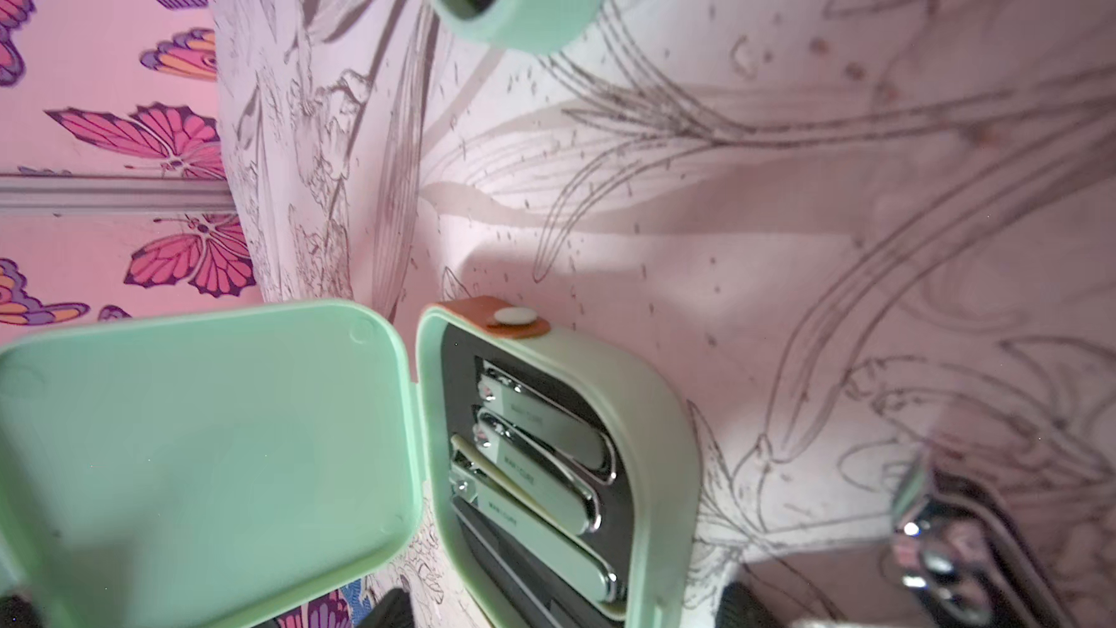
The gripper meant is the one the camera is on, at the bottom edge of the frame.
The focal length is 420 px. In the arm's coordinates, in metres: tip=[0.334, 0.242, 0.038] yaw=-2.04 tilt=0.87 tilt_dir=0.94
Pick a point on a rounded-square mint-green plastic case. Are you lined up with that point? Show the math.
Rounded-square mint-green plastic case: pixel (204, 460)
Where the gripper would land, going straight down: (611, 580)
Gap right in the image ≈ -0.098 m
Gap up in the image ≈ 0.013 m
Image right, in the arm's axes = (cos(yaw), sin(yaw)) = (cos(-2.04), sin(-2.04)) = (-0.452, -0.892)
Image up, in the arm's axes = (-sin(yaw), cos(yaw)) = (0.892, -0.452)
Move = gap right × image right + gap up × image up = -0.098 × (-0.452, -0.892) + 0.013 × (0.892, -0.452) = (0.056, 0.082) m
New position = tip + move = (0.334, 0.242) + (0.056, 0.082) = (0.390, 0.324) m
Length of the move = √(0.056² + 0.082²) = 0.099 m
Lined up (within 0.02 m)? 0.099 ≥ 0.02, so no
